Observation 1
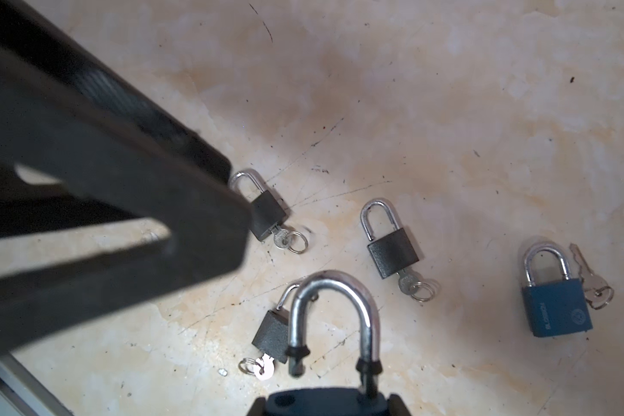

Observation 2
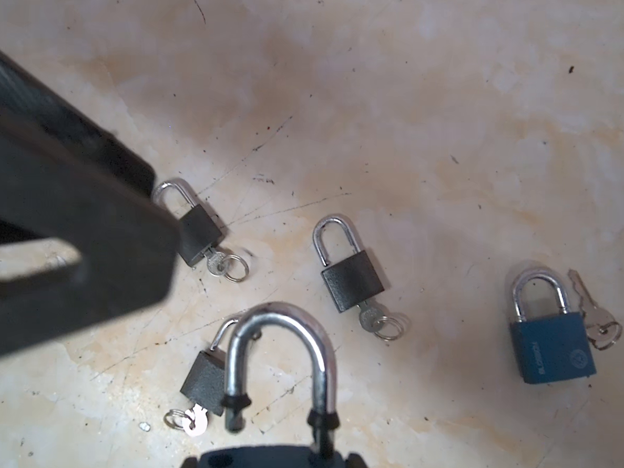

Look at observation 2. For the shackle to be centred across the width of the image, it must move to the left.
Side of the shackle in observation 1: right.
